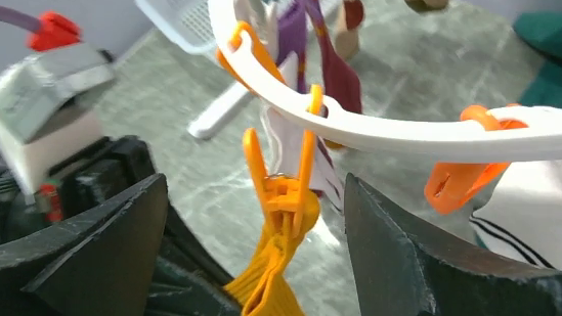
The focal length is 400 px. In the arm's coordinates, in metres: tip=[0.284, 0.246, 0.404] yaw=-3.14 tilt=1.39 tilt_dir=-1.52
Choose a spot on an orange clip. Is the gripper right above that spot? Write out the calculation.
Orange clip: pixel (455, 182)
Going straight down, the gripper lands at: (282, 217)
Gap right in the picture ~ 0.071 m
Gap up in the picture ~ 0.000 m
Picture right, in the arm's axes = (cos(yaw), sin(yaw)) = (cos(-3.14), sin(-3.14)) = (-1.000, -0.002)
Picture up, in the arm's axes = (-sin(yaw), cos(yaw)) = (0.002, -1.000)
Move = gap right * picture right + gap up * picture up = 0.071 * (-1.000, -0.002) + 0.000 * (0.002, -1.000) = (-0.071, 0.000) m
New position = tip + move = (0.284, 0.246) + (-0.071, 0.000) = (0.213, 0.246) m
Distance to move = sqrt((-0.071)**2 + 0.000**2) = 0.071 m
Lined up (within 0.02 m)? 0.071 >= 0.02, so no
